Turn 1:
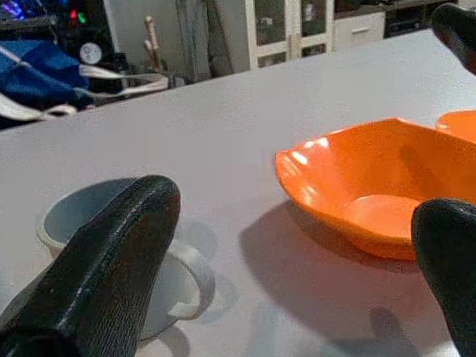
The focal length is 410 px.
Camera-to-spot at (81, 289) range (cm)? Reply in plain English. It's about 6.2 centimeters away.
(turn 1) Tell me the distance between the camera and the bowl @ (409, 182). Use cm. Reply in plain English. Approximately 36.9 centimeters.
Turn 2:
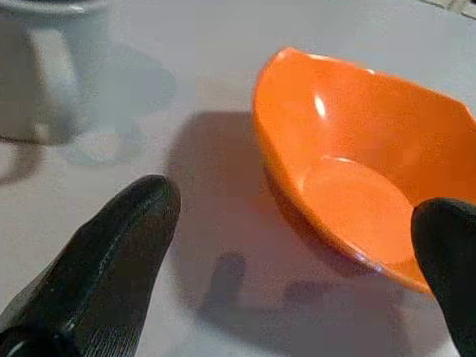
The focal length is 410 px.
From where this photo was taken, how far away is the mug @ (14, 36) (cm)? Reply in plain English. About 17.3 centimeters.
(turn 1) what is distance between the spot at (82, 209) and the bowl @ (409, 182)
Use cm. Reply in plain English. Roughly 28.0 centimeters in a straight line.
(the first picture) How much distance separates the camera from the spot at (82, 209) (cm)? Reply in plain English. About 28.2 centimeters.
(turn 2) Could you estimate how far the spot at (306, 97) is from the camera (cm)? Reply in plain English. That's 26.2 centimeters.
